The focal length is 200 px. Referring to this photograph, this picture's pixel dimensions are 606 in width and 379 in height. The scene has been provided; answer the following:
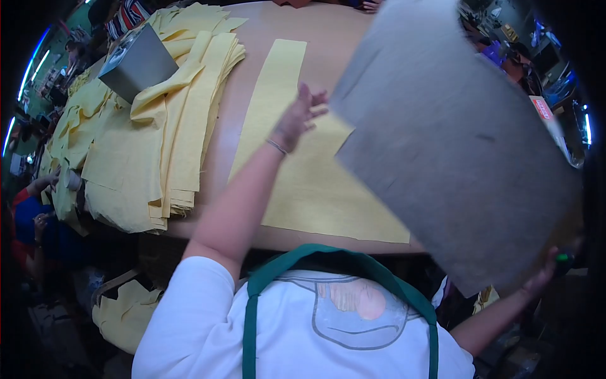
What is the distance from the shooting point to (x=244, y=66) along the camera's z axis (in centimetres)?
43.8

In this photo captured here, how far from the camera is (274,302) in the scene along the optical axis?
0.154 meters

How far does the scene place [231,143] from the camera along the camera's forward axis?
403mm

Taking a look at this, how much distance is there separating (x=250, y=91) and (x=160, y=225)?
37.6 centimetres

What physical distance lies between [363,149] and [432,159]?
102 millimetres

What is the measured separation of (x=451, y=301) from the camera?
399 mm

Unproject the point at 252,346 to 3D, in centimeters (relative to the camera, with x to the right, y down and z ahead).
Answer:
(-3.8, 11.9, 11.3)

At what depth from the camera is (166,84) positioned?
31.8 centimetres

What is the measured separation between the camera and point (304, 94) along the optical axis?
0.825 ft

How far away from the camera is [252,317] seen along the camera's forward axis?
139 mm

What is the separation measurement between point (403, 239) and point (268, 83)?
0.487 m

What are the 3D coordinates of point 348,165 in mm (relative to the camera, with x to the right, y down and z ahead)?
(73, -43, 292)

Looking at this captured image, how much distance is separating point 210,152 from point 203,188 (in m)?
0.084

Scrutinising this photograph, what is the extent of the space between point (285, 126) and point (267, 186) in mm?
91

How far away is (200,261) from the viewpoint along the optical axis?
0.665 ft

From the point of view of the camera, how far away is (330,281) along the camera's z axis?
7.39 inches

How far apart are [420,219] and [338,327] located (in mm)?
187

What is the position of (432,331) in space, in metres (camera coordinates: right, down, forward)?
(0.148, 0.155, 0.138)
